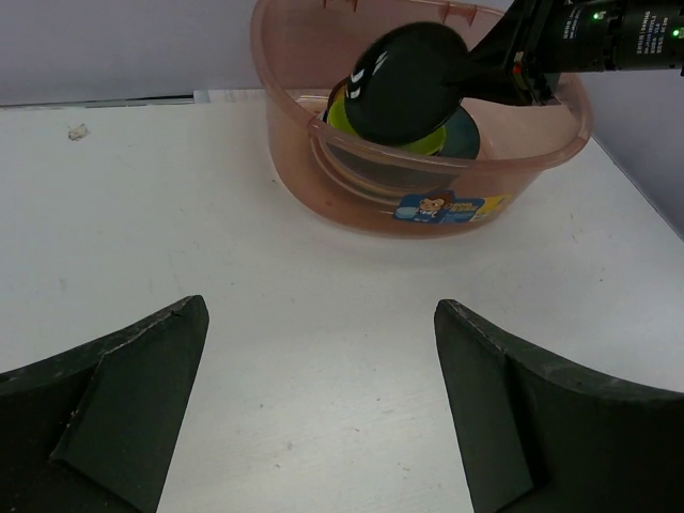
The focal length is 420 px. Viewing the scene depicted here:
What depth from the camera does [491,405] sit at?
97 mm

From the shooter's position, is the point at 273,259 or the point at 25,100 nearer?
the point at 273,259

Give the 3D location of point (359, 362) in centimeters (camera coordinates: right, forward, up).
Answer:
(2.7, 44.0, -10.7)

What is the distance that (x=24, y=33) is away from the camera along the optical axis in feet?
1.686

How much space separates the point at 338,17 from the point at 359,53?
0.070m

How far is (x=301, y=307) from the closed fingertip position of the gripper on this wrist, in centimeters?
31.9

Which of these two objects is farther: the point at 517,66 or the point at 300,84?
the point at 300,84

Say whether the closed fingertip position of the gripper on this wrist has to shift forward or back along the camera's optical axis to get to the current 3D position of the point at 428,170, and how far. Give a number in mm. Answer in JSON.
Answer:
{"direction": "forward", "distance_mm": 256}

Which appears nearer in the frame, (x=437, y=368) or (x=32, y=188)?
(x=437, y=368)

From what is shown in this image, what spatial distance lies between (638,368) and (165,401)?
0.562 m

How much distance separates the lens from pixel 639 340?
515 mm

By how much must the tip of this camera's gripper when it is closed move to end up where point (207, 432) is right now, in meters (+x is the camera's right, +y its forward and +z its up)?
(-0.109, 0.230, -0.139)

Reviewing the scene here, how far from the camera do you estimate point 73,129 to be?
553mm

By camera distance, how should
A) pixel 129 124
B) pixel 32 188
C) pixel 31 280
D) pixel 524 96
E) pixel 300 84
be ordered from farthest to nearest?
pixel 300 84
pixel 129 124
pixel 32 188
pixel 31 280
pixel 524 96

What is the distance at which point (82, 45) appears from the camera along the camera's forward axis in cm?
54.4

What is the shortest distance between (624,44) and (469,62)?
135 millimetres

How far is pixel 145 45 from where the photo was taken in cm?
56.8

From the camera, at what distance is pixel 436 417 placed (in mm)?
421

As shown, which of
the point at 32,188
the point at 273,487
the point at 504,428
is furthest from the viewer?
the point at 32,188

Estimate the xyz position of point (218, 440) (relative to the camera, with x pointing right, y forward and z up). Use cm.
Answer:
(-10.4, 37.7, -16.3)

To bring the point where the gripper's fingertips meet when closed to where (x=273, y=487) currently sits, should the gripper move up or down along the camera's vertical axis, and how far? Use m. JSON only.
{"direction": "down", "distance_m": 0.181}

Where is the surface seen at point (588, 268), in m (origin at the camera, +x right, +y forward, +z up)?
(0.347, 0.568, -0.011)

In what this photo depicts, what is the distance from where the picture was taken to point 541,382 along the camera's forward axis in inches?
2.98

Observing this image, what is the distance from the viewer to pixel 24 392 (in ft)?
0.218

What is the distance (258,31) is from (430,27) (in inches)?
7.54

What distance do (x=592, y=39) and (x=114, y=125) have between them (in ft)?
1.840

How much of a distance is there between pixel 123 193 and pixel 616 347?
628mm
